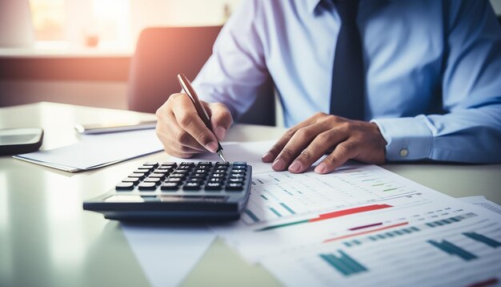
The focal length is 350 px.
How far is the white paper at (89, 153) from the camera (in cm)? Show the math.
Edge pixels: (27, 161), (153, 130)
Physical span ≈ 23.2 cm
Span in the image = sqrt((153 - 27)^2 + (161 - 130)^2) = 130 px
Depth = focal length * physical span / span in the image = 350 * 23.2 / 130 = 62.5 cm
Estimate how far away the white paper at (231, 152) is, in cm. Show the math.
Edge pixels: (170, 159), (264, 154)
Physical span ≈ 16.3 cm
Span in the image = sqrt((264 - 170)^2 + (159 - 154)^2) = 94 px
Depth = focal length * physical span / span in the image = 350 * 16.3 / 94 = 60.7 cm
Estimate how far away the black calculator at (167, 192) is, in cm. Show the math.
Edge pixels: (82, 202), (247, 201)
Physical span ≈ 15.9 cm
Span in the image = sqrt((247 - 82)^2 + (202 - 201)^2) = 165 px
Depth = focal length * physical span / span in the image = 350 * 15.9 / 165 = 33.7 cm
